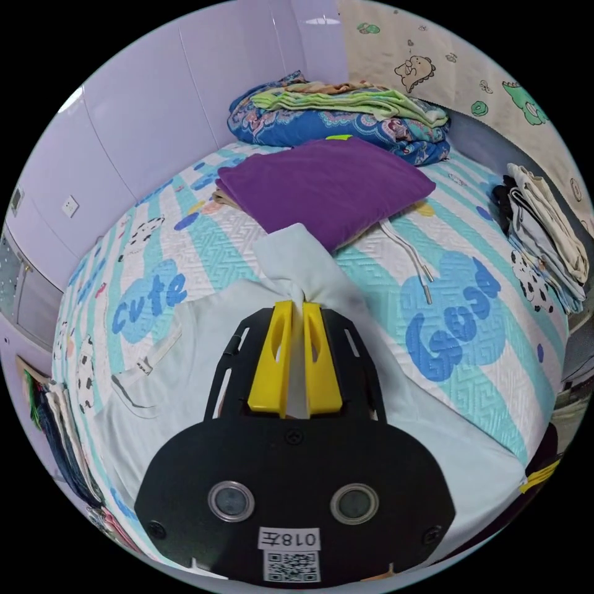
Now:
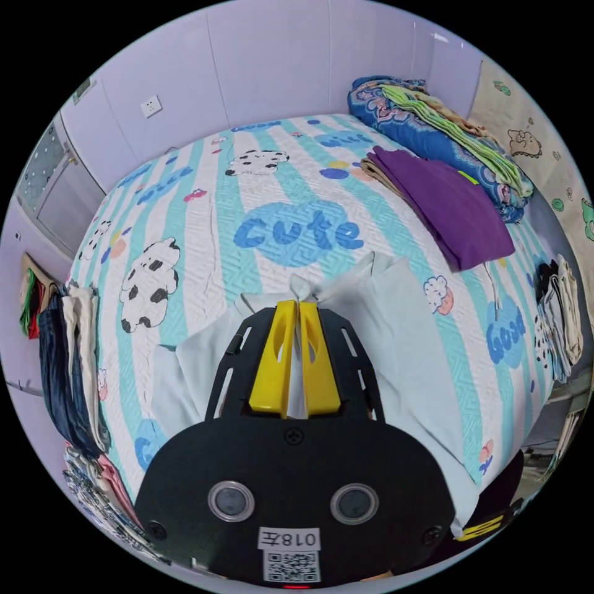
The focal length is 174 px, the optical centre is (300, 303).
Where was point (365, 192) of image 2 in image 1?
[205, 227]
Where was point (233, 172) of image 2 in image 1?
[122, 257]
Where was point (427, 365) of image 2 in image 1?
hidden
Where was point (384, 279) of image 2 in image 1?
[197, 330]
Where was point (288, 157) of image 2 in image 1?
[163, 220]
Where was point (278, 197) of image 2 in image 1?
[140, 272]
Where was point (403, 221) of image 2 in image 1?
[235, 241]
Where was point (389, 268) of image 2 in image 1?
[204, 313]
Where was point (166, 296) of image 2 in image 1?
[91, 383]
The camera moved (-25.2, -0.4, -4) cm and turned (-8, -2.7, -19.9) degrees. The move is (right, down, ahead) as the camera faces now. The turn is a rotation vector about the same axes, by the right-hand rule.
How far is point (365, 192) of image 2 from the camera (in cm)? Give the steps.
Same point in image 1: (205, 227)
Lens distortion: too large to triangulate
Estimated depth ≈ 32.3 cm
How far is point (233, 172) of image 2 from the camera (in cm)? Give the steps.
Same point in image 1: (122, 257)
Lens distortion: too large to triangulate
Estimated depth ≈ 37.4 cm
